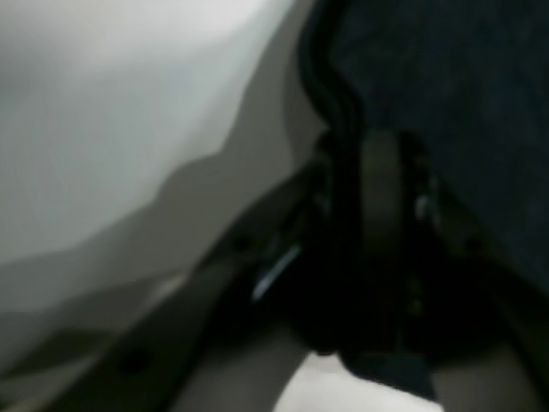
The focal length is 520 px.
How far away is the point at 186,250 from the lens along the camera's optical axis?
0.446 feet

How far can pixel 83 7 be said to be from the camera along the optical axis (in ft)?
0.403

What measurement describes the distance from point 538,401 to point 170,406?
0.134 feet

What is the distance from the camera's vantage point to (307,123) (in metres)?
0.135

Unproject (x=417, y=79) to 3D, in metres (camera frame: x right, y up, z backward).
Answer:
(0.038, 0.033, -0.131)

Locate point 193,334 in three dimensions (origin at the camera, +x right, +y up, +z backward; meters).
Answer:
(-0.010, -0.016, -0.070)

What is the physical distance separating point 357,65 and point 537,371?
0.089 metres

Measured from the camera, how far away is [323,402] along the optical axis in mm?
139

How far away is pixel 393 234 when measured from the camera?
0.316 ft

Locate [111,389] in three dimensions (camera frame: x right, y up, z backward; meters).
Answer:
(-0.017, -0.020, -0.063)

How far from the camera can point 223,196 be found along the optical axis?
0.136 metres

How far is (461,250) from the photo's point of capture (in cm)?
7.9

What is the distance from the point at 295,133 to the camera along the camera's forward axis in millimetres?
136

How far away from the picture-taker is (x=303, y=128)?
136mm
